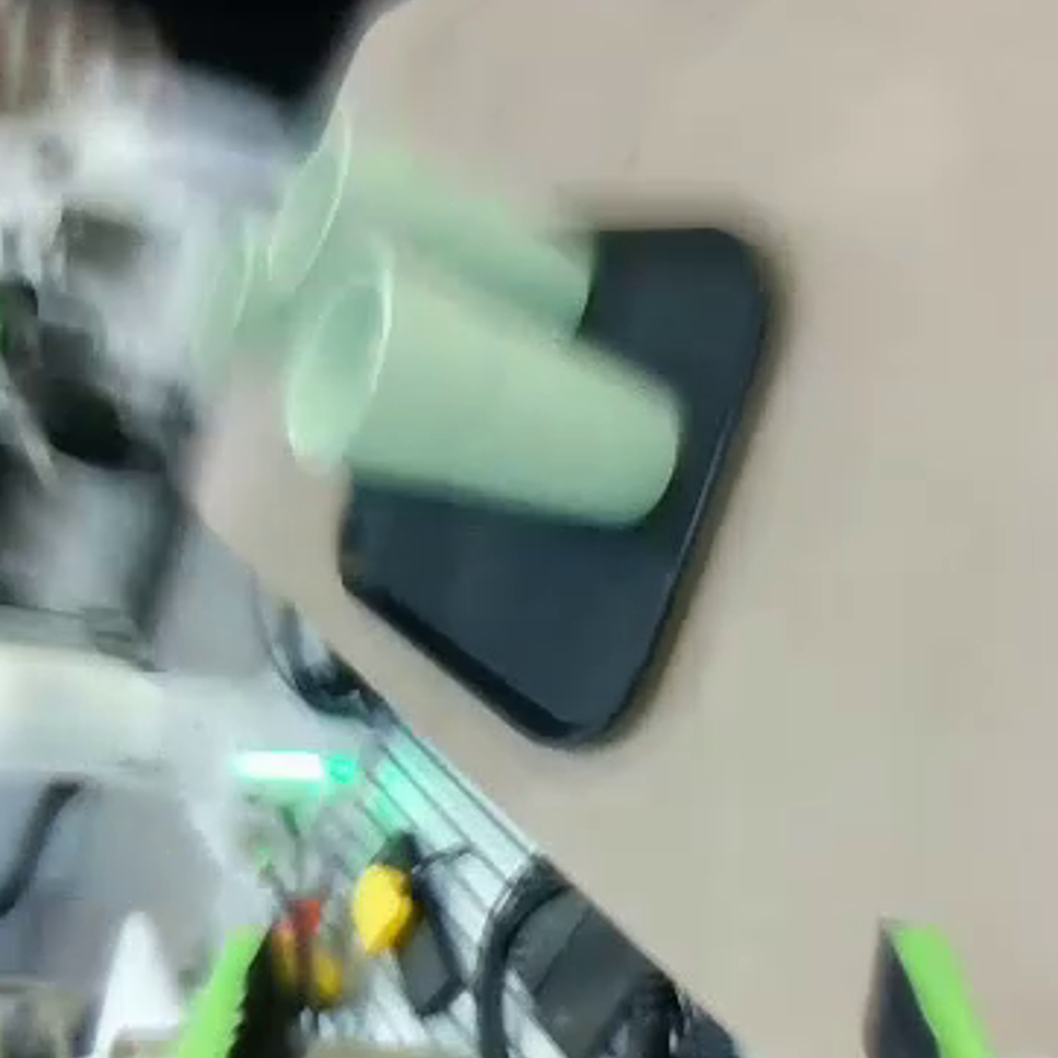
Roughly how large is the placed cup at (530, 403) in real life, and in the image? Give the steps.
True span ≈ 17.7 cm
Endpoints: (290, 346), (680, 439)
Apparent span = √((680 - 290)² + (439 - 346)²) = 401 px
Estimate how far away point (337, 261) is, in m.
0.47
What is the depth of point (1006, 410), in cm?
34.5
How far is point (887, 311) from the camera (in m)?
0.39
